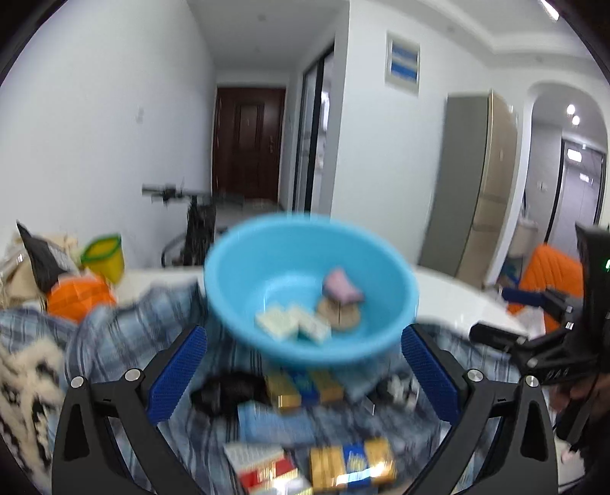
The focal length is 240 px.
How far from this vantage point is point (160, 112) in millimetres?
1164

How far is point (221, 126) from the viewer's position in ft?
11.20

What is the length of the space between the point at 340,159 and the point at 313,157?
3.420 feet

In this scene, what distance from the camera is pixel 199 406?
0.18 meters

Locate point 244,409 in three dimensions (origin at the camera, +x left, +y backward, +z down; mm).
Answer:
(63, -201, 160)

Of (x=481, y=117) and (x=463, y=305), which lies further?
(x=481, y=117)

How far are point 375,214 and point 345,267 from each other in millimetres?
1444

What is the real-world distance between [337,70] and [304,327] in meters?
1.81

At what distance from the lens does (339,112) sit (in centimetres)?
140.1

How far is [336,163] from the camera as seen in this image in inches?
60.56

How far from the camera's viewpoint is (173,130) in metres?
1.52

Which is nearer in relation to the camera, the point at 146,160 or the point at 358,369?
the point at 358,369

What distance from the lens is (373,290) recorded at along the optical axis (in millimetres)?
402

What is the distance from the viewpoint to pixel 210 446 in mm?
179

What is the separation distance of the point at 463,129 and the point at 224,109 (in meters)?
3.62

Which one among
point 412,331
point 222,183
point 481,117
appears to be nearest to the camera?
point 412,331

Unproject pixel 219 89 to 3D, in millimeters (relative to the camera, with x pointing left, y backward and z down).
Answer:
(1467, -3076, -2883)

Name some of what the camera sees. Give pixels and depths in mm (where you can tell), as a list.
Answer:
- plaid cloth [126, 334]: 188 mm
- blue basin [311, 290]: 451 mm
- gold-and-blue packet [350, 466]
